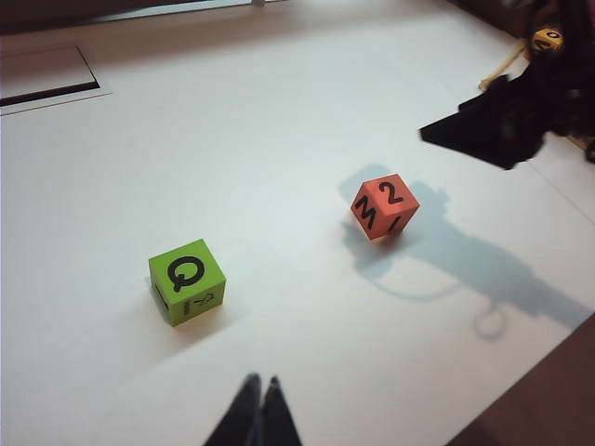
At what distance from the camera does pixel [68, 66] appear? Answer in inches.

23

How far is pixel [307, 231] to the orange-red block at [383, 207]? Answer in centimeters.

9

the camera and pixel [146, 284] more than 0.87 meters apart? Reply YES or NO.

NO.

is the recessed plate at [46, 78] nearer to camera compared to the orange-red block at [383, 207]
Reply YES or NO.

NO.

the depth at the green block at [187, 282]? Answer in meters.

0.37

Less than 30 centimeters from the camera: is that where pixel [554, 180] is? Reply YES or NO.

NO.

